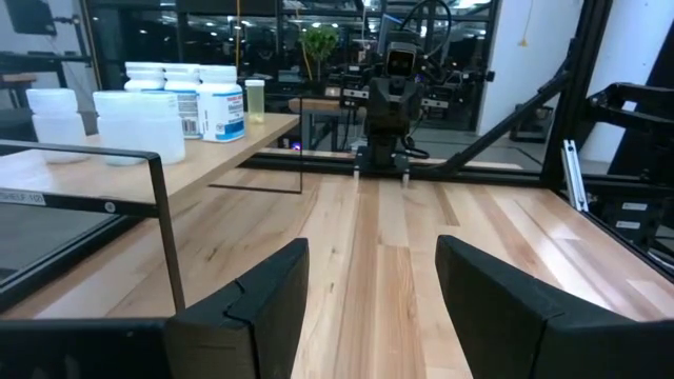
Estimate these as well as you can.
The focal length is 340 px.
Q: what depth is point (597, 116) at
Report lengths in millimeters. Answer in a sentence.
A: Point (597, 116) is at a depth of 706 mm.
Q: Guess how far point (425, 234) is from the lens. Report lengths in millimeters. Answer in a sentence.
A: The camera is separated from point (425, 234) by 511 mm.
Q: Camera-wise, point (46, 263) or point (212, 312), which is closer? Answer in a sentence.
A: Comparing how far point (46, 263) and point (212, 312) are from the camera, the nearer is point (212, 312).
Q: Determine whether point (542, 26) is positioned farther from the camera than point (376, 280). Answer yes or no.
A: Yes
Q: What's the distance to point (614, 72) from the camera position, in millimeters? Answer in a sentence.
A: From the lens, point (614, 72) is about 2686 mm away.
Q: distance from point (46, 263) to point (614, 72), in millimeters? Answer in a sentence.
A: Measured in 3D, the distance from point (46, 263) to point (614, 72) is 3567 mm.
